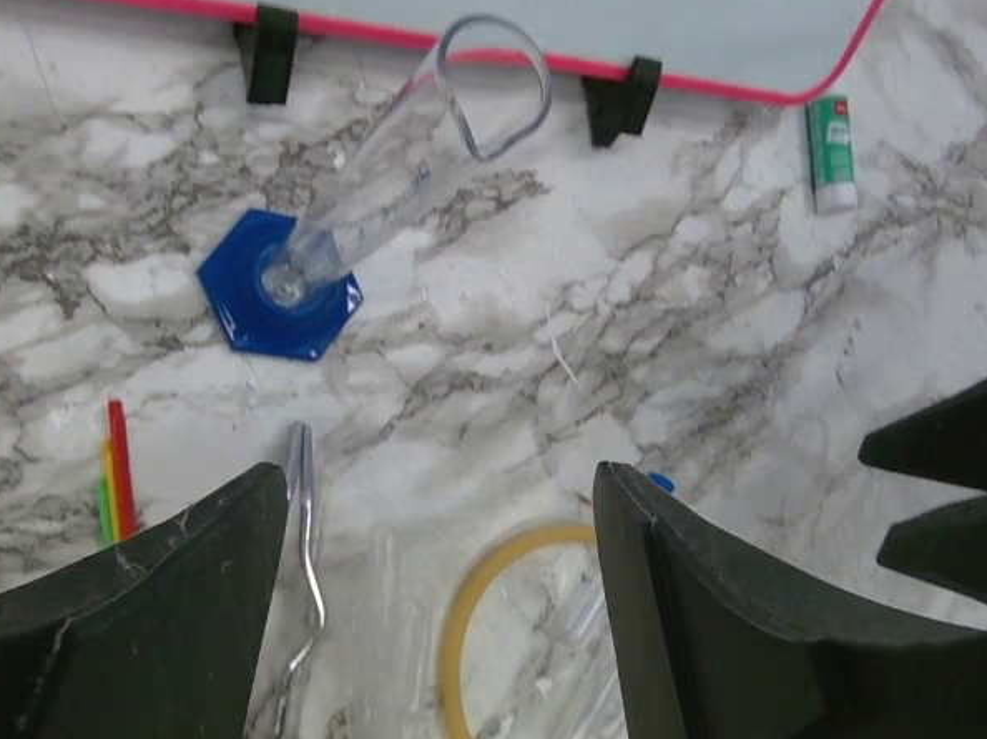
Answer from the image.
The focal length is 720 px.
<question>Sliding the camera sideways to get the blue-capped graduated tube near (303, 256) out of the shot quickest, which way should it move, left or right?
Options: right | left</question>
<answer>right</answer>
<question>Which vertical rule-of-thirds line is the blue-capped graduated tube farther from: right or left?
Options: left | right</question>
<answer>right</answer>
